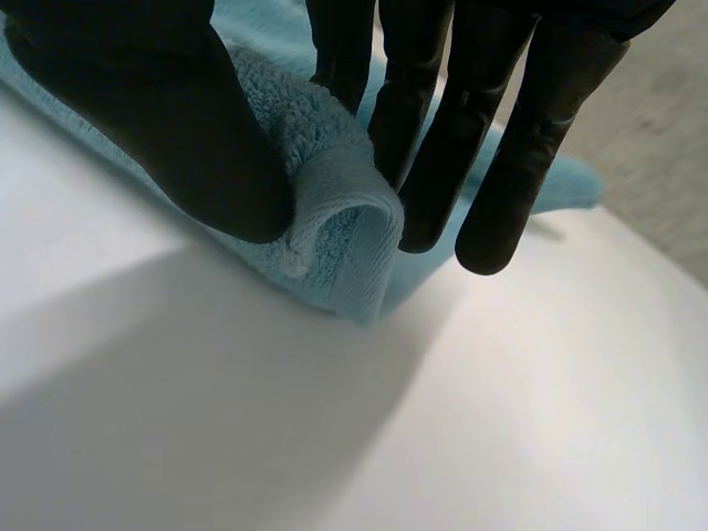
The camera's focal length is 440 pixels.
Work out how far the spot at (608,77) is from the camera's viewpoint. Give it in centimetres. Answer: 55.3 centimetres
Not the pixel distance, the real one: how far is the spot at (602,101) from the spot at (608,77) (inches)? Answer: 1.1 inches
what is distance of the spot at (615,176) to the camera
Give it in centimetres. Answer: 58.4 centimetres
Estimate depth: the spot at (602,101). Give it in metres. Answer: 0.563 metres
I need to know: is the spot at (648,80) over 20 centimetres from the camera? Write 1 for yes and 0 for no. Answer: 1
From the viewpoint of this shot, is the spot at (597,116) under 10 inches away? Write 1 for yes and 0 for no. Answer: 0
